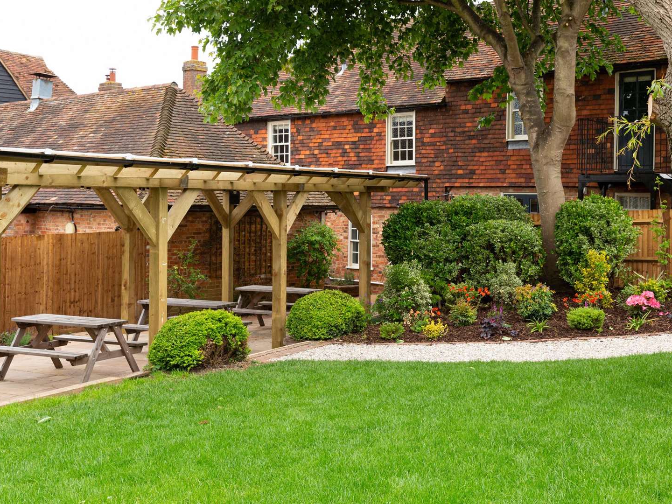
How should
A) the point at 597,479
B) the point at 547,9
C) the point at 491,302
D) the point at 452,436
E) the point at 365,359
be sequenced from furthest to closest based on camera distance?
the point at 547,9 → the point at 491,302 → the point at 365,359 → the point at 452,436 → the point at 597,479

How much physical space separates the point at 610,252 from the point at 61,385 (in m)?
9.25

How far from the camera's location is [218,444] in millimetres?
6301

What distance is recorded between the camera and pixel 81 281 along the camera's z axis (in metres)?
14.9

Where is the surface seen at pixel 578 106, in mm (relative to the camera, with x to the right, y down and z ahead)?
(6027, -3613, 19090)

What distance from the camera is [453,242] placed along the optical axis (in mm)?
14436

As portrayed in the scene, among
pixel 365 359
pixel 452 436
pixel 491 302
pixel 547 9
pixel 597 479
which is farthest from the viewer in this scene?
pixel 547 9

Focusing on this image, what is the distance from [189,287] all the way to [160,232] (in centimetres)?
564

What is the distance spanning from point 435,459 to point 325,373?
11.8 feet

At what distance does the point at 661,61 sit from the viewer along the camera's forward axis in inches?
693

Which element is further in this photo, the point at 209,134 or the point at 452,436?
the point at 209,134

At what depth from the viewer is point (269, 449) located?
6.16 meters

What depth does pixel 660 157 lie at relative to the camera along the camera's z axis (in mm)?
17981

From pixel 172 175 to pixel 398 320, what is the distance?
15.4ft

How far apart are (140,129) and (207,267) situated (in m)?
3.78

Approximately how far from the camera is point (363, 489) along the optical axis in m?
5.23

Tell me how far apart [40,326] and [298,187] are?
4503mm

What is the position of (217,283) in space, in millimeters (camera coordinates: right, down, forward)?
(-2634, 689, 17195)

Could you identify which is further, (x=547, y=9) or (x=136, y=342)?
(x=547, y=9)

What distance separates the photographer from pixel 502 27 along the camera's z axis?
14.6 metres

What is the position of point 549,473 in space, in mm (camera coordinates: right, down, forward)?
(1502, 1561, 5417)

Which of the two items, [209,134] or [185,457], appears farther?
[209,134]

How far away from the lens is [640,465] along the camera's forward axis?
217 inches
